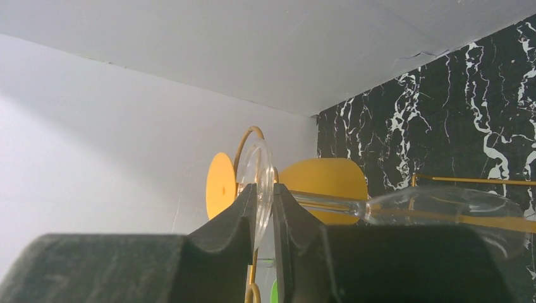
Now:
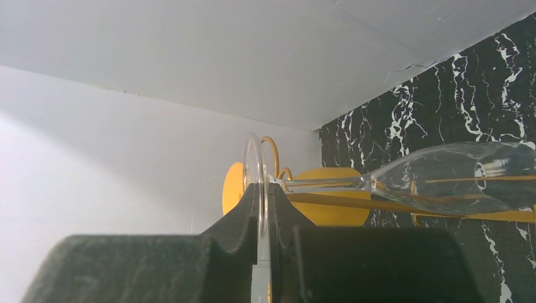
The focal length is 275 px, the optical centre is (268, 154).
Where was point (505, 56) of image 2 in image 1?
[527, 48]
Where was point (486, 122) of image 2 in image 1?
[497, 120]
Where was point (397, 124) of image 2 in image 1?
[399, 115]
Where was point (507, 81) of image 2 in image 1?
[526, 77]
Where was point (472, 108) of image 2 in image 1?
[483, 103]
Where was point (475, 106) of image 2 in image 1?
[486, 102]
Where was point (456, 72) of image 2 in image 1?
[469, 63]
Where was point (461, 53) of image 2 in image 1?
[477, 42]
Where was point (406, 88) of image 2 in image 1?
[413, 77]
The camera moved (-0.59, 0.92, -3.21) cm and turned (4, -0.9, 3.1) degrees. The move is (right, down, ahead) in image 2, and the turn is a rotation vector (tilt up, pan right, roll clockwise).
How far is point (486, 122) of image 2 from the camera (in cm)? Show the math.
Same point in image 1: (497, 120)
Lens distortion: small
With the camera's turn undone = (497, 120) rotated by (-4, 0.9, -3.1) degrees = (501, 127)
Disparity in x = 501 − 486 = 15 px
Pixels from centre = 501 − 268 = 233 px
Depth = (focal length × move right − pixels from centre × move ahead) / disparity = (275 × (-0.59) − 233 × (-3.21)) / 15 = (-162.25 − (-747.93)) / 15 = 585.68 / 15 = 39.0 cm
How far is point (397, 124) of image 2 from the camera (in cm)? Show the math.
Same point in image 1: (399, 115)
Lens distortion: small
With the camera's turn undone = (399, 115) rotated by (-4, 0.9, -3.1) degrees = (401, 127)
Disparity in x = 401 − 397 = 4 px, too small to triangulate
Depth by eye ≈ 53.4 cm
